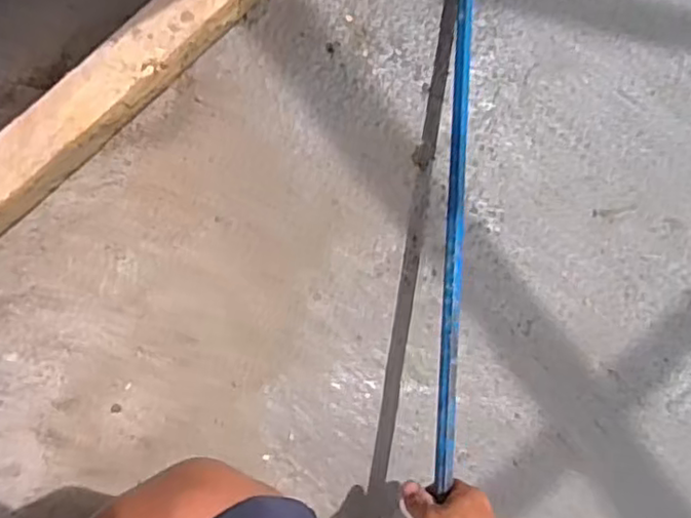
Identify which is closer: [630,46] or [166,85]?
[166,85]

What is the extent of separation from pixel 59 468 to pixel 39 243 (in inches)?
8.23

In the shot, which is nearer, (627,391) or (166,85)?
(166,85)

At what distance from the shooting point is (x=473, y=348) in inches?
27.88

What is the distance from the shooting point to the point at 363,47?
28.20 inches

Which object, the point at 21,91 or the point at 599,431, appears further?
the point at 599,431

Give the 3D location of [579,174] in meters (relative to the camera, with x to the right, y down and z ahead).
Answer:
(0.264, -0.095, 0.744)

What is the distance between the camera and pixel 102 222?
648 mm

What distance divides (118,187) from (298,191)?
176 mm

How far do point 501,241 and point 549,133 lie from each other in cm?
13.7

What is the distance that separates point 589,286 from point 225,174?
1.365ft

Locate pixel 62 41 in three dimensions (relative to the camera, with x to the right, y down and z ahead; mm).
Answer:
(-277, -213, 660)

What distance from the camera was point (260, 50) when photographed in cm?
69.7

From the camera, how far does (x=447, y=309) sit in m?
0.629

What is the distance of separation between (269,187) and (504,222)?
10.16 inches

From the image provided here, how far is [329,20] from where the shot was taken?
0.711 metres

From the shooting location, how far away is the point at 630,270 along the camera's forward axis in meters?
0.745

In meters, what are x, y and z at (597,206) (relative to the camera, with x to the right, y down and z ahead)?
(0.285, -0.059, 0.746)

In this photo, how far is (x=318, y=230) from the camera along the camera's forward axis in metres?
0.692

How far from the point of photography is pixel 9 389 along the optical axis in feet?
2.023

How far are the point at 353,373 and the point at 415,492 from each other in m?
0.142
